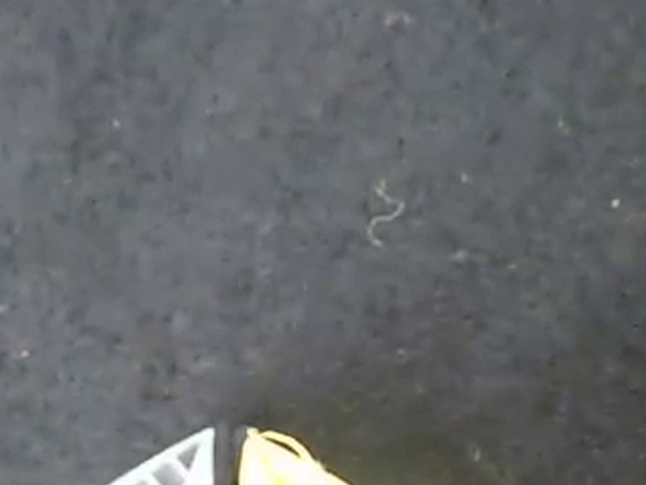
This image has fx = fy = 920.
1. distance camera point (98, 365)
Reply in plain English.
Its depth is about 12.0 centimeters.
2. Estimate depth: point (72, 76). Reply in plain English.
About 11.3 centimeters.
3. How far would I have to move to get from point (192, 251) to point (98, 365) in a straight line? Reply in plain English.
The distance is about 2.0 centimeters.
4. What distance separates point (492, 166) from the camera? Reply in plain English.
It's 11.6 centimeters away.
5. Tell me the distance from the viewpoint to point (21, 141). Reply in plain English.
I'd estimate 11.4 centimeters.
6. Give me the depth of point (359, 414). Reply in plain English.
12.3 centimeters or so.
